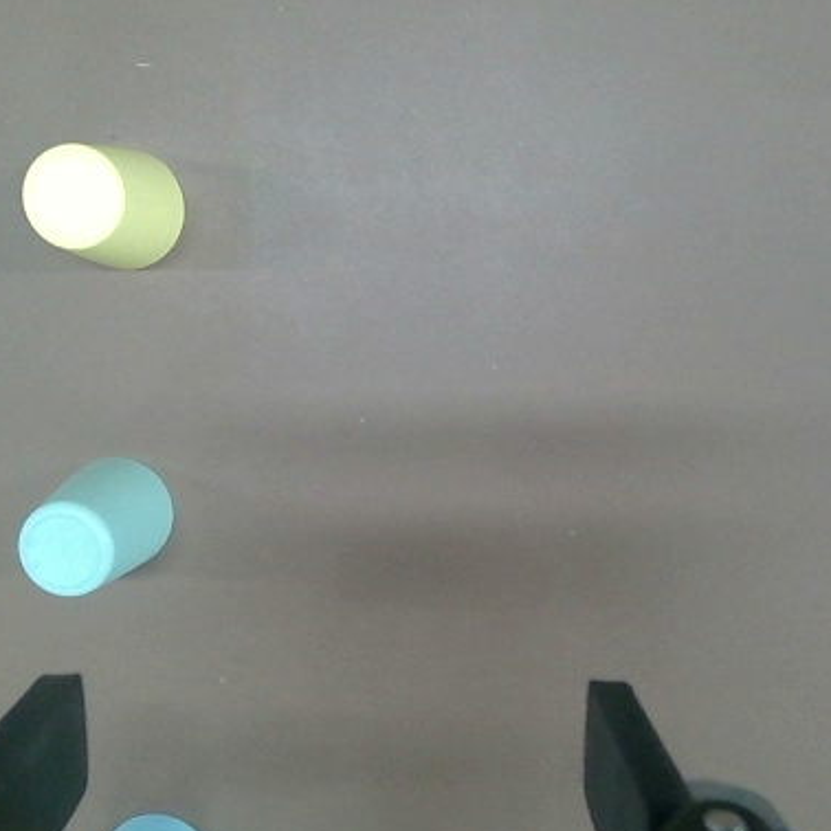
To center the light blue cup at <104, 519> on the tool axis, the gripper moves 155 mm to the left and 50 mm down.
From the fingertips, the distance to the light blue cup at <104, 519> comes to 355 mm.
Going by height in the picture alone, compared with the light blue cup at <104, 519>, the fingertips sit lower.
